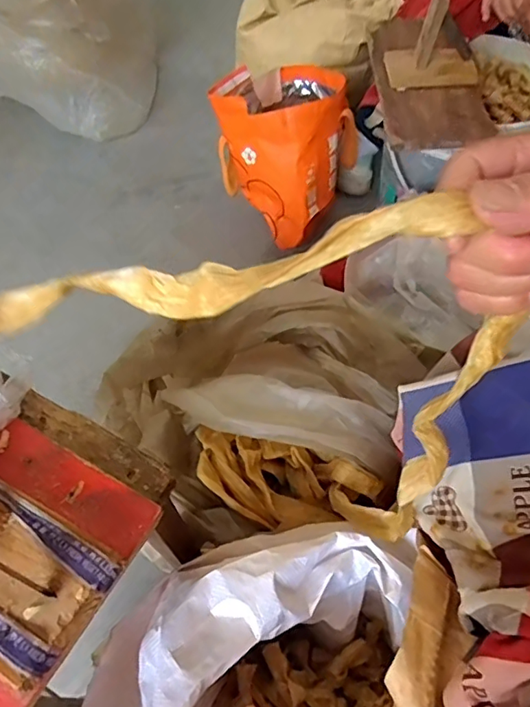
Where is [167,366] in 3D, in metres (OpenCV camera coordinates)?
(-0.123, 0.017, 0.653)

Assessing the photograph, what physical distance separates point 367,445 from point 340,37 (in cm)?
104.5

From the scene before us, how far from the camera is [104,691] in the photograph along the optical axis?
1.509ft

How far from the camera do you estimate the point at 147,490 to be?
384 millimetres

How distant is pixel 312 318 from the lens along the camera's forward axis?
0.67m

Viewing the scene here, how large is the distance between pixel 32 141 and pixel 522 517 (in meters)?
1.42

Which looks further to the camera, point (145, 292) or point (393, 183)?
point (393, 183)

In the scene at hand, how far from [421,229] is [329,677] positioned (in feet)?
1.54

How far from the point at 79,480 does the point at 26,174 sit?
116.2cm

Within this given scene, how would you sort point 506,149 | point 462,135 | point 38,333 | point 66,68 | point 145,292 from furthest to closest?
point 66,68 > point 38,333 > point 462,135 > point 145,292 > point 506,149

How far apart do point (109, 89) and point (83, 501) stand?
124.4 cm

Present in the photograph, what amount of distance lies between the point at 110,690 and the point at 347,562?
0.793ft

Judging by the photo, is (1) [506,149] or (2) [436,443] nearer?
(1) [506,149]

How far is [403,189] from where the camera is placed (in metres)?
1.00

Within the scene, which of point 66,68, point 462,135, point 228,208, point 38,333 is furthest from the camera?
point 66,68

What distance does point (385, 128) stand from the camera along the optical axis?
2.801 ft

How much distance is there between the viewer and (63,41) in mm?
1310

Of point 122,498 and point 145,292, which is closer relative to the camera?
point 145,292

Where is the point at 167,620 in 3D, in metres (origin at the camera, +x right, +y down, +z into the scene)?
(-0.080, 0.219, 0.424)

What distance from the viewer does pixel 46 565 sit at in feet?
1.08

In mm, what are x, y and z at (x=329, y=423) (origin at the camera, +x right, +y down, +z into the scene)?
(72, 77, 574)

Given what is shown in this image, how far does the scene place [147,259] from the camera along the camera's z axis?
1.16 meters

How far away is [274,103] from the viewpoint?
3.598 feet
